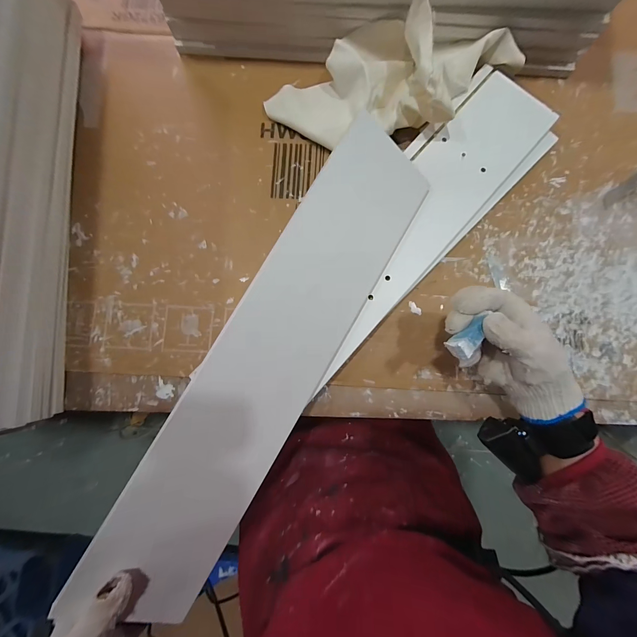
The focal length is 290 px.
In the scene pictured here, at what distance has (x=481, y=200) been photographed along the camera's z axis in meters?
0.37

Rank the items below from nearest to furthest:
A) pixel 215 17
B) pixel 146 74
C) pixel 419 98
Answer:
pixel 419 98 < pixel 215 17 < pixel 146 74

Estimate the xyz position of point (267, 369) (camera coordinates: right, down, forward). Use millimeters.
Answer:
(-51, 51, 291)

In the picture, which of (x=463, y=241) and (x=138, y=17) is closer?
(x=463, y=241)

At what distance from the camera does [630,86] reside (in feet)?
1.31

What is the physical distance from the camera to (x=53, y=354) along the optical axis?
0.35 m

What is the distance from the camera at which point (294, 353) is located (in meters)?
0.30

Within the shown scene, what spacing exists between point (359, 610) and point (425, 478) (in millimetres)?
198

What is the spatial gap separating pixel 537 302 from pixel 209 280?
0.43 m

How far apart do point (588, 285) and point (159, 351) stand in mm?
560

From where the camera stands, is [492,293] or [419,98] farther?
[419,98]

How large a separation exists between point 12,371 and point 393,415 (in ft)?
1.38

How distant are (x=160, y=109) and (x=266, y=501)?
0.56 m

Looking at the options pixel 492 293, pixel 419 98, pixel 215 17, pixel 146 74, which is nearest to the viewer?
pixel 492 293

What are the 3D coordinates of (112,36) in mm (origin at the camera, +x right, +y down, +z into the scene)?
(-302, -413, 432)

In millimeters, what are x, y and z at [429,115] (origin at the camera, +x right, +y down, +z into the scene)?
(138, -251, 359)

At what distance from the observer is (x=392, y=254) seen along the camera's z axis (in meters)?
0.35

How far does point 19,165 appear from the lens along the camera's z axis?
1.032ft

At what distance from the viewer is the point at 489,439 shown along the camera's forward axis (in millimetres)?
297

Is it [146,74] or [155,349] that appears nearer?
[155,349]

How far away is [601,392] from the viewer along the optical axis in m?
0.35

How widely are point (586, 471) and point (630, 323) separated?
222 mm

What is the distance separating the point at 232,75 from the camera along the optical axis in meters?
0.42
